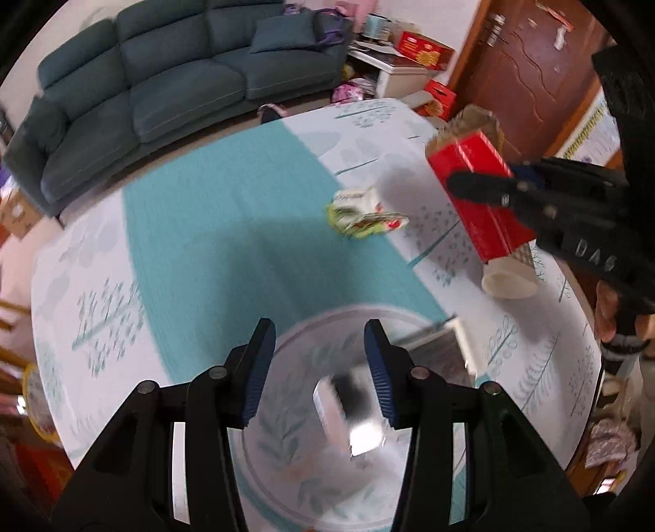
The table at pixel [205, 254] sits 22.2cm from the camera.
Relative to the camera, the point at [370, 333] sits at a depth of 10.9cm.
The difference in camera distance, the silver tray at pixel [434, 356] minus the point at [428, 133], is -18.7cm.
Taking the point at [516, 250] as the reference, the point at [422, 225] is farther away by 6.1cm.
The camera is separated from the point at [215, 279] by 21.2cm.
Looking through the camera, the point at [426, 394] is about 6.7cm away.
